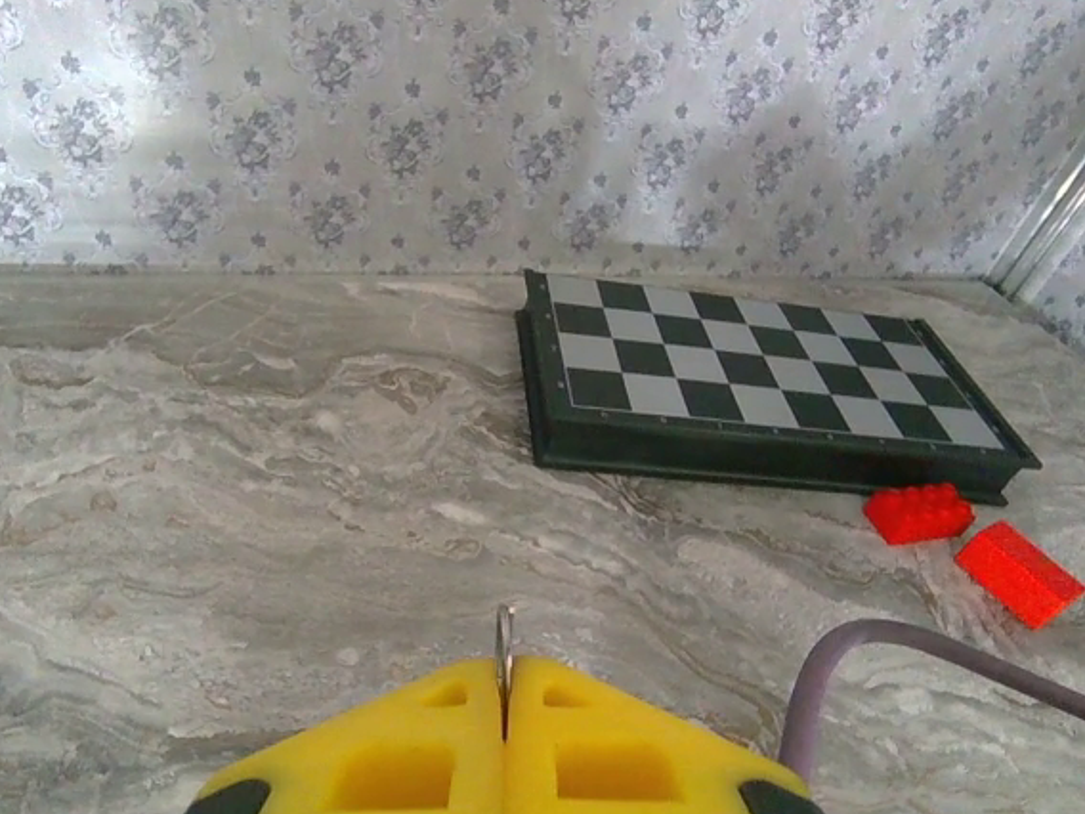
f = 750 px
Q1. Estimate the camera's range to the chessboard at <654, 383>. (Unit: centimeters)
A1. 51.5

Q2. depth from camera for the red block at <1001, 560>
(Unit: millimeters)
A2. 466

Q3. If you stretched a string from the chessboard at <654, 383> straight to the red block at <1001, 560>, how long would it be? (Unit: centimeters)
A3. 24.3

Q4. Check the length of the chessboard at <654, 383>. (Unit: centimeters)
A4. 36.0

